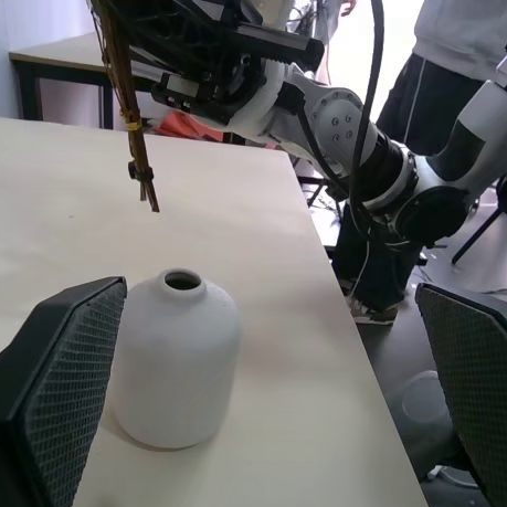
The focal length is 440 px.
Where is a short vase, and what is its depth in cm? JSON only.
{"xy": [176, 359], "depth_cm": 21.3}
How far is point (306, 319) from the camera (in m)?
0.35
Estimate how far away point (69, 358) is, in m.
0.07
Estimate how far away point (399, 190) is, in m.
0.37
